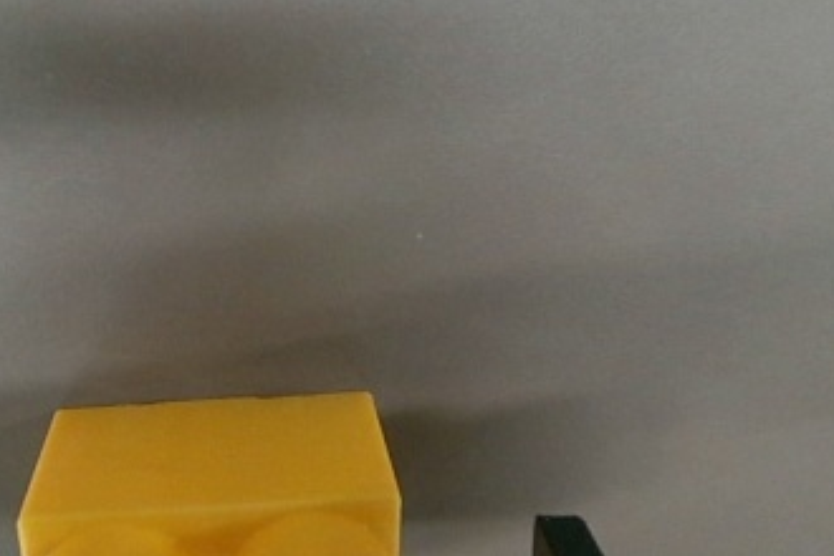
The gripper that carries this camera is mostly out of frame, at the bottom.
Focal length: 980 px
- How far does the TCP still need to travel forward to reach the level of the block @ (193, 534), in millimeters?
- 6 mm.
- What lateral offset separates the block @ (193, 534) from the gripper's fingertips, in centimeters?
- Left 1 cm.
